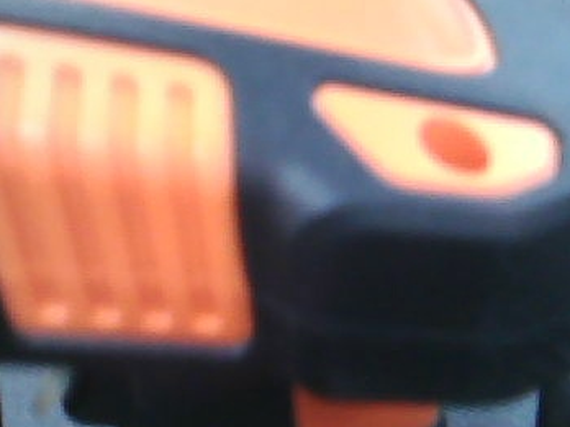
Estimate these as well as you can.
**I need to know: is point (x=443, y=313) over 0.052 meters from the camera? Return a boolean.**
true

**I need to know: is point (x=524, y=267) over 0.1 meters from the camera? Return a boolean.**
false

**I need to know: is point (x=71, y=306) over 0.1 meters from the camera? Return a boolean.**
false

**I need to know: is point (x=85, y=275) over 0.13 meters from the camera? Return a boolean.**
false

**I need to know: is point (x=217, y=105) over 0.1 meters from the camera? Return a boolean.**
false

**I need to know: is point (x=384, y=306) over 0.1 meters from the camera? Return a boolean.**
false

